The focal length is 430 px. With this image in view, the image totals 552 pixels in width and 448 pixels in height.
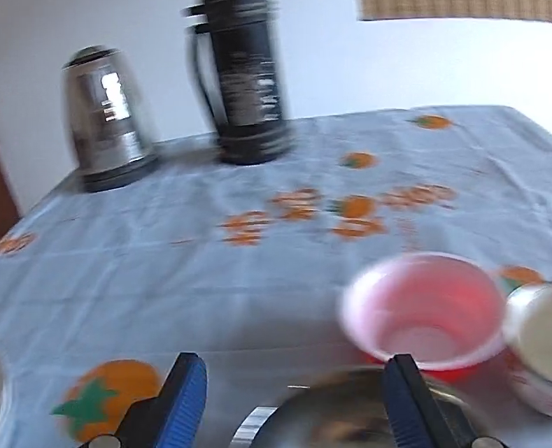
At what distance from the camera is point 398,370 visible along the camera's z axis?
102 millimetres

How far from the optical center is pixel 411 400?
88 mm

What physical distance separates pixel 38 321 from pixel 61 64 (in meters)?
2.002

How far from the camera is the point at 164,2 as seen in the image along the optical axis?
1761 millimetres

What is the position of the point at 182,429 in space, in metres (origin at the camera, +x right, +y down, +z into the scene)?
(-0.022, 0.048, 0.090)

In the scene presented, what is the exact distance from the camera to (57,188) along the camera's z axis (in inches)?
31.17

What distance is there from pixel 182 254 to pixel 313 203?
173 millimetres

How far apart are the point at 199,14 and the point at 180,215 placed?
1.033 ft

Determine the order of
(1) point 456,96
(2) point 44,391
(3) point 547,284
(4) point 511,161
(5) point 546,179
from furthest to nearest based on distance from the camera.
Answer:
(1) point 456,96, (4) point 511,161, (5) point 546,179, (2) point 44,391, (3) point 547,284

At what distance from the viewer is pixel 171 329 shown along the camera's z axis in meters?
0.368

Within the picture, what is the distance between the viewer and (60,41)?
6.169 ft

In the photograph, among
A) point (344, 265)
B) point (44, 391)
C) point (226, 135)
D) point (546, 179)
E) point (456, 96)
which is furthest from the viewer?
point (456, 96)

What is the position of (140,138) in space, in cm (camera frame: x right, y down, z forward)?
(-24.4, -15.6, 73.7)

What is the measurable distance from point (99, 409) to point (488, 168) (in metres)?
0.560

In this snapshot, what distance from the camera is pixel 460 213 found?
46.1 cm

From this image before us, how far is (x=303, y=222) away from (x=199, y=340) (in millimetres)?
200

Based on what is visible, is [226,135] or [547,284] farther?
[226,135]

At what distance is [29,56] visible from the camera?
1927 millimetres

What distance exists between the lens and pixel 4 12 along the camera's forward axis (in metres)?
1.802

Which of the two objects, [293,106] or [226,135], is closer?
[226,135]

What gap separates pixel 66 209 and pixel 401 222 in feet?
1.770

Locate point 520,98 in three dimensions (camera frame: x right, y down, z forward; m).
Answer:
(1.170, -0.626, 1.779)

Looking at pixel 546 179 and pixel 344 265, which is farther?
pixel 546 179
